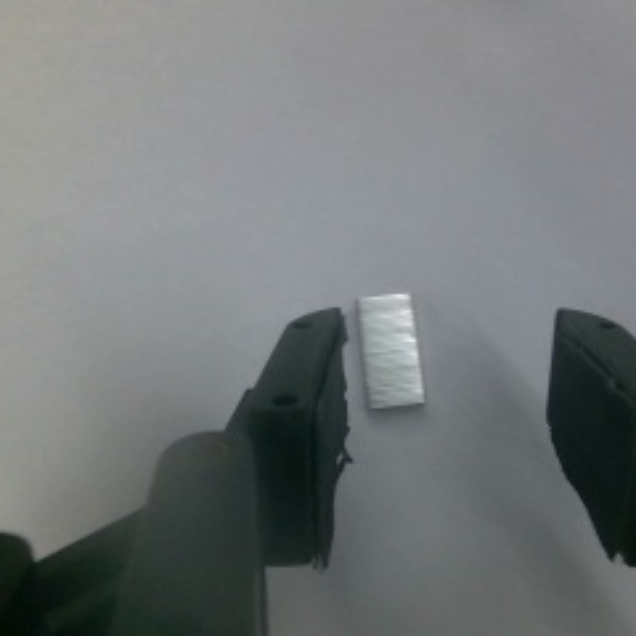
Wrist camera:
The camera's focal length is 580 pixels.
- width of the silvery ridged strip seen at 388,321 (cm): 1.2
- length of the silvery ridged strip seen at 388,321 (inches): 1.0
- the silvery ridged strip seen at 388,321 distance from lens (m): 0.129
